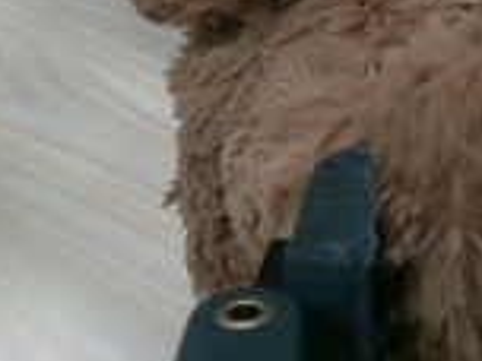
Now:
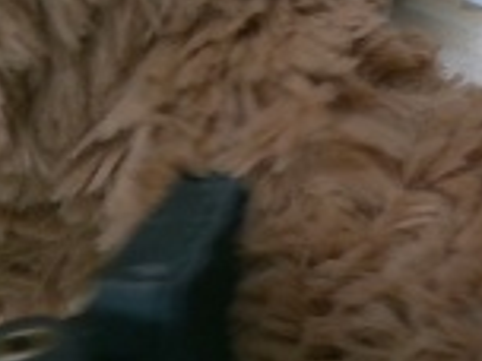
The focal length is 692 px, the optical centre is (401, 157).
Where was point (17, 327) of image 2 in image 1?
on the gripper
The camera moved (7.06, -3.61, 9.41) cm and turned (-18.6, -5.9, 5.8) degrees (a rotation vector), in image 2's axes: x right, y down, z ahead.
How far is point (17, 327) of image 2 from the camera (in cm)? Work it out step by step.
Same point in image 1: it moves with the camera, so can't triangulate
Estimated depth ≈ 6.8 cm
